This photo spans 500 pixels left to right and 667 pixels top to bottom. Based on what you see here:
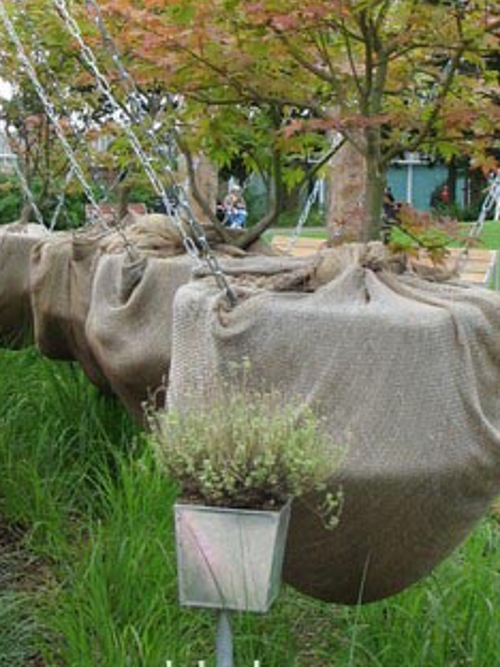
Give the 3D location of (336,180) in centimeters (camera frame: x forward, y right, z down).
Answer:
(446, 28, -49)

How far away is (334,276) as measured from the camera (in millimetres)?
2627

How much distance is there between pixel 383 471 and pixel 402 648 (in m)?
0.82

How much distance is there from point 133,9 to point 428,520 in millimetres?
1859

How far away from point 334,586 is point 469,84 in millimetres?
1442

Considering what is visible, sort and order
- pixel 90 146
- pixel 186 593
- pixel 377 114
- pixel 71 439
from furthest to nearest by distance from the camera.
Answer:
pixel 90 146
pixel 71 439
pixel 377 114
pixel 186 593

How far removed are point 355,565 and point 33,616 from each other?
146cm

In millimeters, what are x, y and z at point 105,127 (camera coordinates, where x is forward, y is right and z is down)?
(5684, -586, -837)

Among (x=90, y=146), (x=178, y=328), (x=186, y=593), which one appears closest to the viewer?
(x=186, y=593)

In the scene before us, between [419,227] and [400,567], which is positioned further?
[419,227]

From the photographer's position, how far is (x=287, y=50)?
128 inches

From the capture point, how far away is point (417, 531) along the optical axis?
2.43 m

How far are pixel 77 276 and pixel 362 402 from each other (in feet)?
7.62

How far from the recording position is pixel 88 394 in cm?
532

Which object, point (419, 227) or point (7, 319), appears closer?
point (419, 227)

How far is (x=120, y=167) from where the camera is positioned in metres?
6.06

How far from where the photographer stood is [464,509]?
2458 mm

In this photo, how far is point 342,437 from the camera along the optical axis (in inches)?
91.2

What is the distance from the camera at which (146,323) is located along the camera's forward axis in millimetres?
3612

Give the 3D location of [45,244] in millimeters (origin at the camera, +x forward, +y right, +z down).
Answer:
(4704, -682, -296)

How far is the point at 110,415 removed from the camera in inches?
202

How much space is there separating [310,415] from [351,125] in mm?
1034

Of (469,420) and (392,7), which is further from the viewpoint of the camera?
(392,7)
